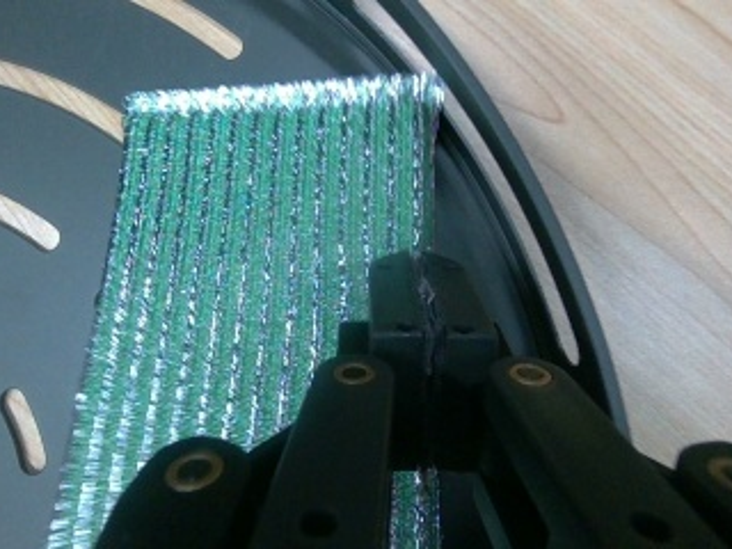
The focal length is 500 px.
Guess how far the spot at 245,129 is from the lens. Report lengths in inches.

5.2

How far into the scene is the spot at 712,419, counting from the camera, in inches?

5.2

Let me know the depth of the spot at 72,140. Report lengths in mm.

152

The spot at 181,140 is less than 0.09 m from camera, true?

no

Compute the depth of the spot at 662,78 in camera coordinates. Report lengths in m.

0.143

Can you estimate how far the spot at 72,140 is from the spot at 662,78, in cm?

17.7

